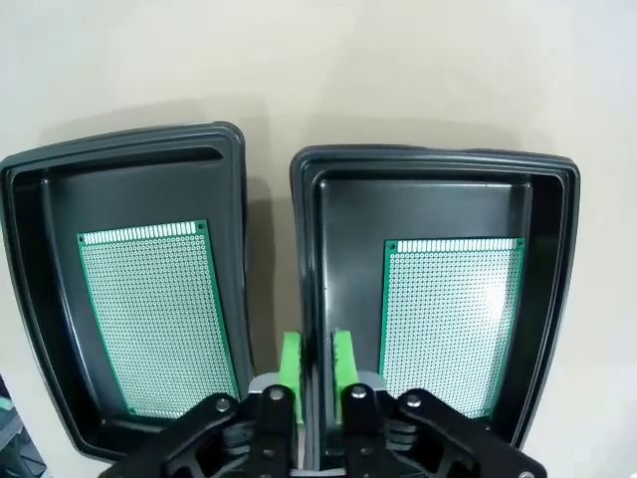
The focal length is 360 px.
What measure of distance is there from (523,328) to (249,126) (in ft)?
0.587

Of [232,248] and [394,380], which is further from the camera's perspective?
[394,380]

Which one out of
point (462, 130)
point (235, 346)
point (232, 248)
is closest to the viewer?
point (232, 248)

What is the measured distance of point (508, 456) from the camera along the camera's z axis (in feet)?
0.223

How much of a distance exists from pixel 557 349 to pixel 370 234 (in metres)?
0.158

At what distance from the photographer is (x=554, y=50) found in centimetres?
15.2

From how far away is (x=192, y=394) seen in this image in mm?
190

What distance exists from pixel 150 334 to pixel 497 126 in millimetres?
216

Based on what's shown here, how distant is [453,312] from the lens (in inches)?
6.76

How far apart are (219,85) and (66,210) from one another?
10.8cm

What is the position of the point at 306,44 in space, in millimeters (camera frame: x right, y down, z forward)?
(-6, -94, 152)

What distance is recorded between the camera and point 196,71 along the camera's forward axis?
0.153 m

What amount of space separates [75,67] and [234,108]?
0.101 metres

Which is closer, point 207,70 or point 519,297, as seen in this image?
point 207,70

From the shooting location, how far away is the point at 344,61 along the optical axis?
154mm

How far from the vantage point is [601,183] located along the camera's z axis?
0.170m

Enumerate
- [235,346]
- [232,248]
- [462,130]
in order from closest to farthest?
[232,248]
[462,130]
[235,346]

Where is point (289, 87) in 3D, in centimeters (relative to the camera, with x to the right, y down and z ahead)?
(-1.4, -7.3, 15.7)

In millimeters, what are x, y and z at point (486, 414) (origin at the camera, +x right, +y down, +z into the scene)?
(108, 110, 195)

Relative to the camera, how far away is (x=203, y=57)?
0.151 m

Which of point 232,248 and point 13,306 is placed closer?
point 232,248

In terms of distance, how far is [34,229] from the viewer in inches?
5.98
